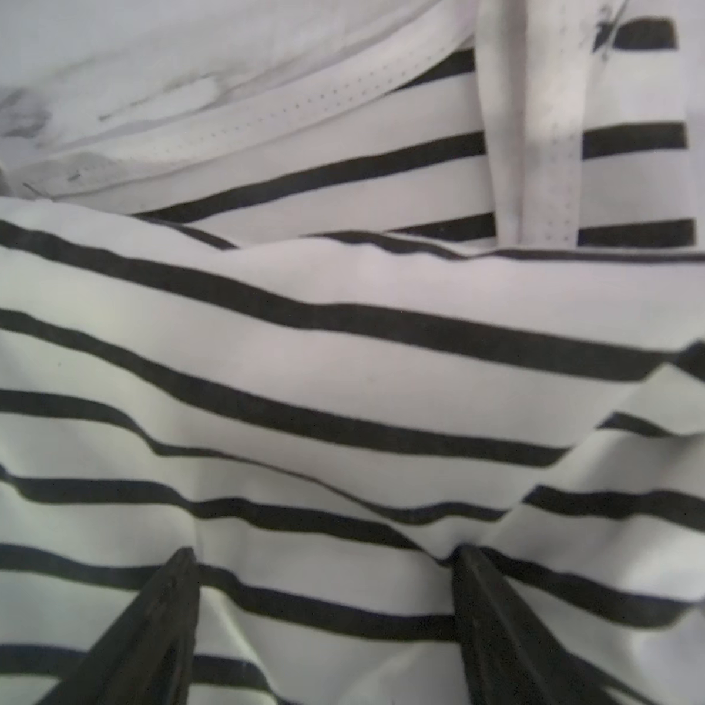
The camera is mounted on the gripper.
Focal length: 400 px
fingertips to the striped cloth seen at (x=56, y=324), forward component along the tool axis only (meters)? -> 0.016 m
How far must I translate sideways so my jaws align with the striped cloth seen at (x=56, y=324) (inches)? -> 2.2 in left
